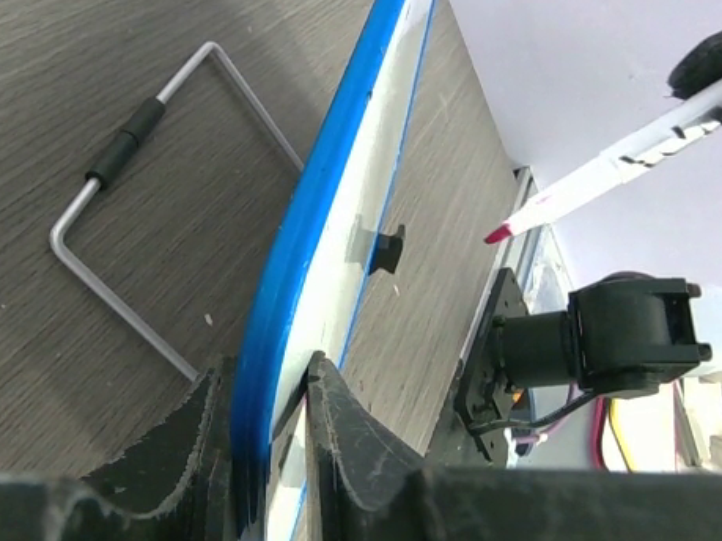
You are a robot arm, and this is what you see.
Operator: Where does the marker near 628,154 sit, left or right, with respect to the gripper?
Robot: Right!
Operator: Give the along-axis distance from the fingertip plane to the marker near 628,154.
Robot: 4.2 centimetres in the pointing direction.
